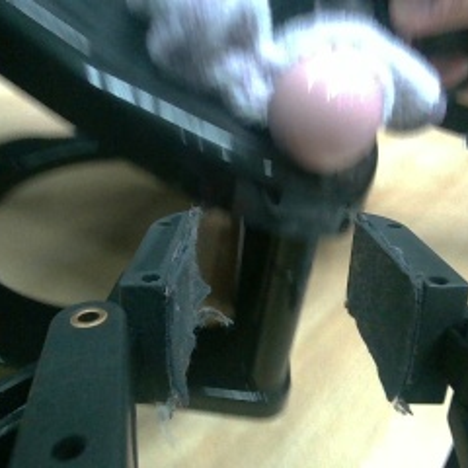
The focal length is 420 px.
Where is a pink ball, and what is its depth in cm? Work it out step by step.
Pixel: (326, 102)
Endpoints: (326, 51), (326, 172)
Size in the image = 172 − 51 = 121 px
Real size ≈ 3.2 cm
Depth = focal length × real size / size in the image = 420 × 3.2 / 121 = 11.1 cm
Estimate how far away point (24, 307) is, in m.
0.211
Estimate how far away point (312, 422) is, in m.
0.182
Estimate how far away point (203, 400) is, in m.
0.179
